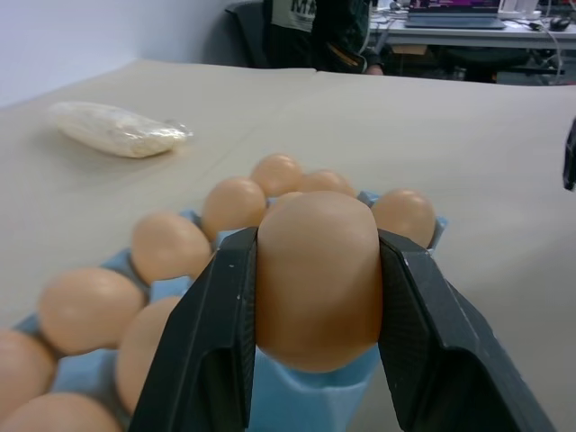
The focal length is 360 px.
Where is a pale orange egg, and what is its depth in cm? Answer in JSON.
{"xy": [316, 270], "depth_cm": 8.5}
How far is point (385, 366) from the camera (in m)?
0.083
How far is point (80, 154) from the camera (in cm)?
39.1
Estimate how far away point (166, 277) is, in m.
0.182
